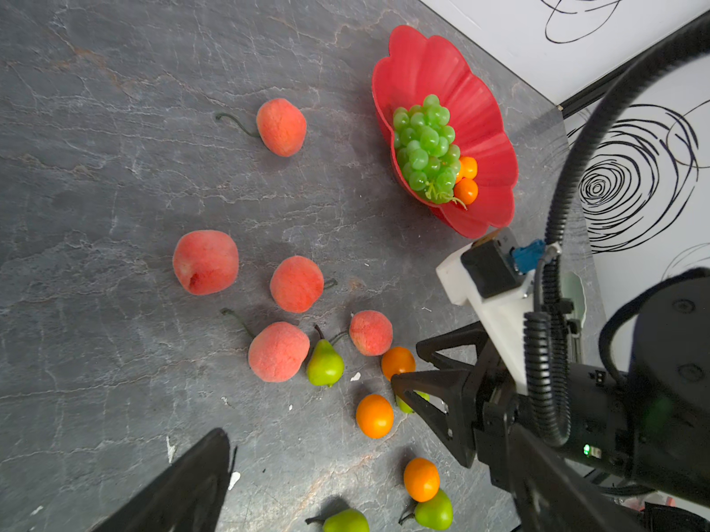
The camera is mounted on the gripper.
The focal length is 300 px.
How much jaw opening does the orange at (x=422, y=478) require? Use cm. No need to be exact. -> 3 centimeters.
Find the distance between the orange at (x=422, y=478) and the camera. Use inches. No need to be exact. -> 11 inches.
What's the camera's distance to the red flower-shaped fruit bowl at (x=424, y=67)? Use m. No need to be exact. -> 0.39 meters.
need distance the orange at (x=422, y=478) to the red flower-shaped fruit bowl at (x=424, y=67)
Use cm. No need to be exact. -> 44 centimeters.
